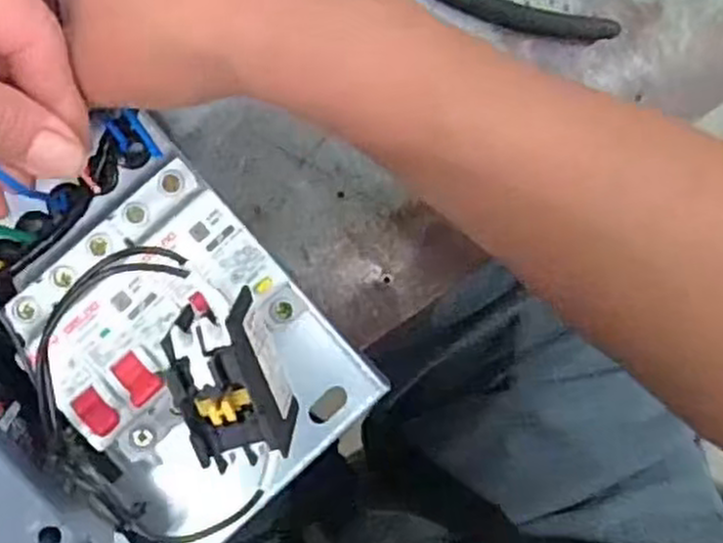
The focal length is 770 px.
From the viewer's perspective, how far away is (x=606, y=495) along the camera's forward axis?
1.590ft

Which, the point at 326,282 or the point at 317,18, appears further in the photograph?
the point at 326,282

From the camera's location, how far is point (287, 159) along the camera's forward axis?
1.151 ft

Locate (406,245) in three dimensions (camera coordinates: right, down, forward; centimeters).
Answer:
(2.0, -1.3, 36.4)

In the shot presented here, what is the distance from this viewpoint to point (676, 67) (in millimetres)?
384

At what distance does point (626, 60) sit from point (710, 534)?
27.3cm

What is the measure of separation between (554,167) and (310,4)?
0.086 meters

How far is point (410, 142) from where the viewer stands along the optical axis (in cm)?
23.2

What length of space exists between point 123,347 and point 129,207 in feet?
0.175

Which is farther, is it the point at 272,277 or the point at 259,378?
the point at 272,277

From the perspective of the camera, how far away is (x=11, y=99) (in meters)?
0.228

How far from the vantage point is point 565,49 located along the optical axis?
14.46 inches

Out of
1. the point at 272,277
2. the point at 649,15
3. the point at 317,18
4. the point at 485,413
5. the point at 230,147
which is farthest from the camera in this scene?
the point at 485,413

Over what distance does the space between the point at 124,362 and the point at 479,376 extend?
279 millimetres

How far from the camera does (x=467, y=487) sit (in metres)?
0.467

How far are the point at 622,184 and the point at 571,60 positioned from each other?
155 millimetres

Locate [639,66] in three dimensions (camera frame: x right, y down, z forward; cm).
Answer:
(13.1, -9.9, 38.0)

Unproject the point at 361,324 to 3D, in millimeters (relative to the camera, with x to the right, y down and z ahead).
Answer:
(-1, 24, 366)

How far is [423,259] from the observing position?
0.367 m

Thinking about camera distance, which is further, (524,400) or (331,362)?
(524,400)

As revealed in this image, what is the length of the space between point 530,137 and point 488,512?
28.5cm

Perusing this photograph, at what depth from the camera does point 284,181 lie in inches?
13.82

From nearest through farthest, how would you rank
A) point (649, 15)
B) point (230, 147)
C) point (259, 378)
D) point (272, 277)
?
point (259, 378)
point (272, 277)
point (230, 147)
point (649, 15)
